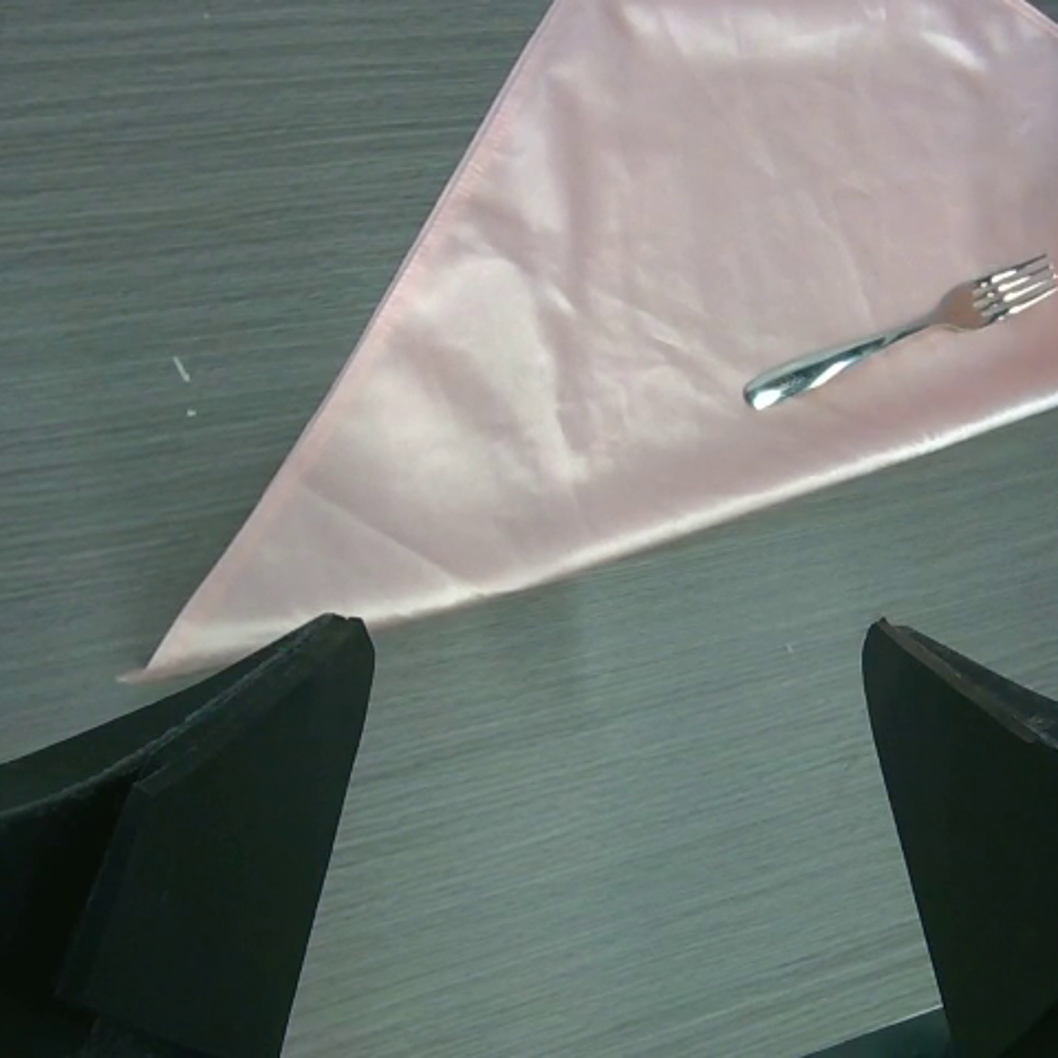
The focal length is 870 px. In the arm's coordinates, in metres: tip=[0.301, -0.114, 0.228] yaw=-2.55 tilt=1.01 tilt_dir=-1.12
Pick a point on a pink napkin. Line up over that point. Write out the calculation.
Pink napkin: at (704, 192)
Going straight down, the gripper lands at: (511, 636)
Offset right in the picture ≈ 0.083 m
Offset up in the picture ≈ 0.199 m
Picture right, in the arm's axes = (cos(yaw), sin(yaw)) = (cos(-2.55), sin(-2.55)) = (-0.830, -0.558)
Picture up, in the arm's axes = (-sin(yaw), cos(yaw)) = (0.558, -0.830)
Move = offset right × picture right + offset up × picture up = 0.083 × (-0.830, -0.558) + 0.199 × (0.558, -0.830) = (0.042, -0.211) m
Target = tip + move = (0.301, -0.114) + (0.042, -0.211) = (0.343, -0.325) m
Distance to move = √(0.042² + (-0.211)²) = 0.215 m
Lined up to begin with (within 0.02 m)? 0.215 ≥ 0.02, so no
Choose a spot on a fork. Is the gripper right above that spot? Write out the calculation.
Fork: at (1017, 287)
Going straight down, the gripper lands at: (511, 636)
Offset right in the picture ≈ 0.240 m
Offset up in the picture ≈ 0.167 m
Picture right, in the arm's axes = (cos(yaw), sin(yaw)) = (cos(-2.55), sin(-2.55)) = (-0.830, -0.558)
Picture up, in the arm's axes = (-sin(yaw), cos(yaw)) = (0.558, -0.830)
Move = offset right × picture right + offset up × picture up = 0.240 × (-0.830, -0.558) + 0.167 × (0.558, -0.830) = (-0.106, -0.273) m
Target = tip + move = (0.301, -0.114) + (-0.106, -0.273) = (0.195, -0.387) m
Distance to move = √((-0.106)² + (-0.273)²) = 0.293 m
Lined up (within 0.02 m)? 0.293 ≥ 0.02, so no
